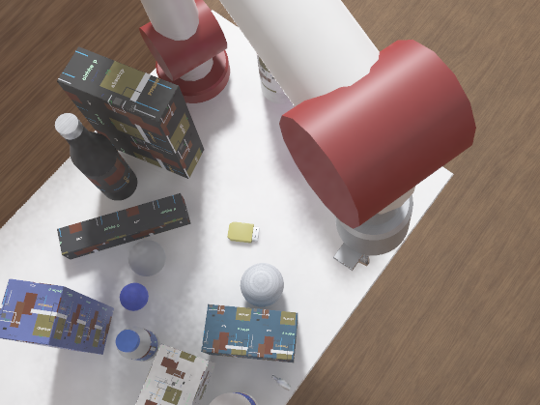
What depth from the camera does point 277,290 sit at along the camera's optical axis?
868mm

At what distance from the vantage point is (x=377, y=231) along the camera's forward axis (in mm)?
531

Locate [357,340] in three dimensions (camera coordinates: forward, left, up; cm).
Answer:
(172.7, -26.4, -41.4)

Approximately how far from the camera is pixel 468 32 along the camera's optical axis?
2.032 meters

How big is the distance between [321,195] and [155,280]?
555mm

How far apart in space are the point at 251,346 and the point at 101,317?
23.2 cm

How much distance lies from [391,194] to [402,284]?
4.727ft

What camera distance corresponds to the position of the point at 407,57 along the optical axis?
38.8cm

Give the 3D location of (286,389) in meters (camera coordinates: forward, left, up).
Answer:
(0.867, -0.025, -0.278)

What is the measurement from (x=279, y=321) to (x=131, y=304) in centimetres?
22.9

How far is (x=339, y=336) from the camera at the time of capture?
1733mm

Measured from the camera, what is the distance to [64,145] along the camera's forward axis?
1.365m

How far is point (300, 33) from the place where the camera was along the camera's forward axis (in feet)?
1.307

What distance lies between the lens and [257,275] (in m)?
0.863

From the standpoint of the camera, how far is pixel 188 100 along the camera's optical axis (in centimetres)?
101.3

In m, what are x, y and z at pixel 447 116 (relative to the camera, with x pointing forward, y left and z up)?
(0.378, -0.118, 0.057)

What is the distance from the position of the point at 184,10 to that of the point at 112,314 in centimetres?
47.5
